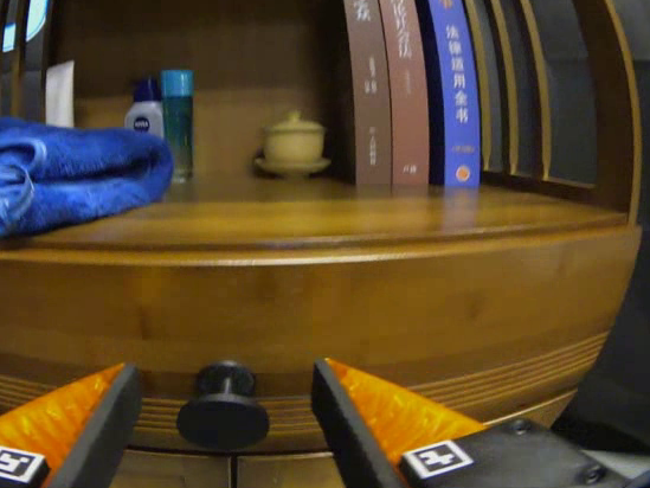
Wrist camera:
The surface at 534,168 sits 31.5cm from the camera.
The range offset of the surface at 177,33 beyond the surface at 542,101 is 13.6cm.
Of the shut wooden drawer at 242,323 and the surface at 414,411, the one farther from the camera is the shut wooden drawer at 242,323.
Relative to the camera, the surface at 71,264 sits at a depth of 13.8cm.
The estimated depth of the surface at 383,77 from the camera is 33.3cm.
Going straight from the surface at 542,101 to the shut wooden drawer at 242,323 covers 31.4cm.
